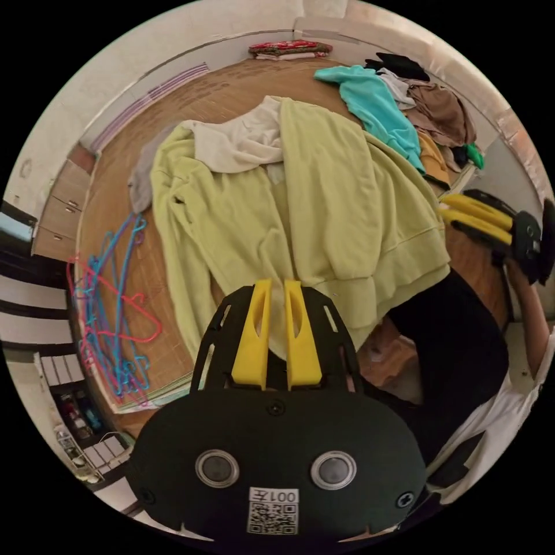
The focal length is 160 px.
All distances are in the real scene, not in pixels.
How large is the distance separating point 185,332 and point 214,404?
0.733 ft

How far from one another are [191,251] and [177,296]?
81 mm

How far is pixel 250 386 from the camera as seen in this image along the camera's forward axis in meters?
0.060

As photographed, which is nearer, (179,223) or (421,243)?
(421,243)

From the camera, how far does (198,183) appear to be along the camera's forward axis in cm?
25.2

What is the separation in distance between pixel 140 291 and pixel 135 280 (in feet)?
0.119

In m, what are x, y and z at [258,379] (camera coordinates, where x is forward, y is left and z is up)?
(0.061, 0.009, -0.041)

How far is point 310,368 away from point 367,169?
301 millimetres

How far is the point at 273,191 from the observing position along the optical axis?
0.269 meters

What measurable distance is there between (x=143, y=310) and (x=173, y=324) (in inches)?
3.37

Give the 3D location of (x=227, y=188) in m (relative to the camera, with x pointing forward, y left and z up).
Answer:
(0.257, 0.095, 0.169)

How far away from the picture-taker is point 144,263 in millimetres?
293

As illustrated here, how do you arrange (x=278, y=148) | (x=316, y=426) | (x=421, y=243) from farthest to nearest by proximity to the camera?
(x=278, y=148) → (x=421, y=243) → (x=316, y=426)

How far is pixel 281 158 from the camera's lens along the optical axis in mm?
256

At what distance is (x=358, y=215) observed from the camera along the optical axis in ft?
0.691

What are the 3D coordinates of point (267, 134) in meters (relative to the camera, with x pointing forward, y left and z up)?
(0.250, 0.026, 0.297)

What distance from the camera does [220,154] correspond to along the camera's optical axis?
25.0cm

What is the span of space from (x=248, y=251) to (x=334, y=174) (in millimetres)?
185

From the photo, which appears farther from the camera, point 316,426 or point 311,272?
point 311,272

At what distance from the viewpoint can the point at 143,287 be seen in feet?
0.938

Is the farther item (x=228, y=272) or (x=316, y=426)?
(x=228, y=272)

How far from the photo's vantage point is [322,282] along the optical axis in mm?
212

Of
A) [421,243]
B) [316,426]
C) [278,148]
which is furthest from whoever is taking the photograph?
[278,148]
